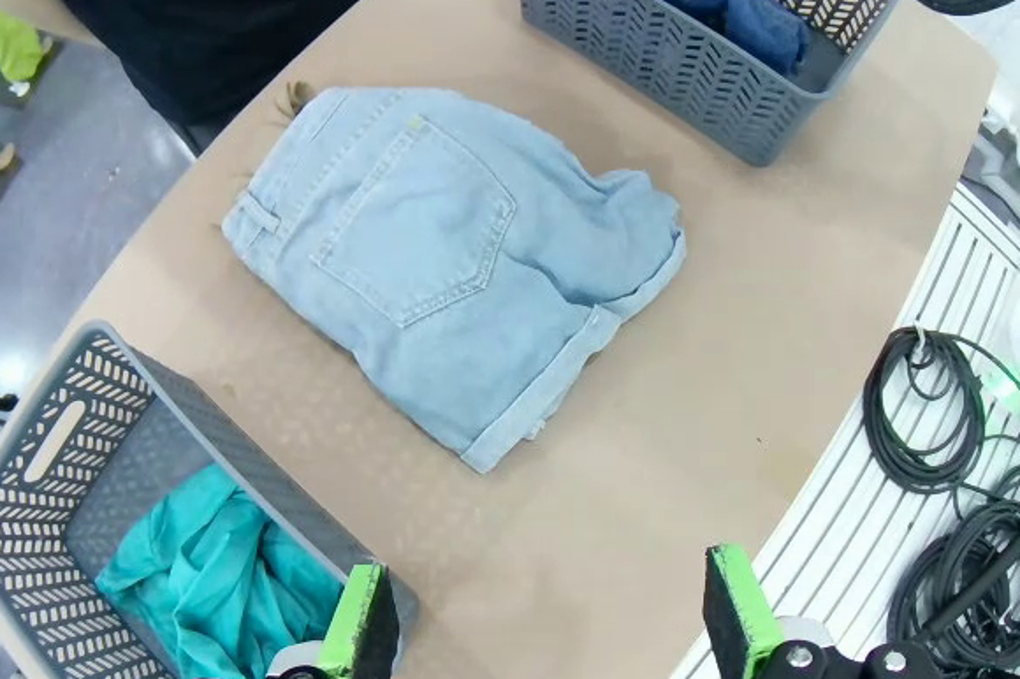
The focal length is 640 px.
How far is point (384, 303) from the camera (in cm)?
41.8
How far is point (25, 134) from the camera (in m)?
1.539
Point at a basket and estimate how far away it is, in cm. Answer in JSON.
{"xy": [619, 25], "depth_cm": 46.5}
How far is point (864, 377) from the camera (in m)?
0.480
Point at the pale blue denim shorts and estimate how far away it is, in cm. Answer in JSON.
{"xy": [422, 226], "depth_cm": 41.8}
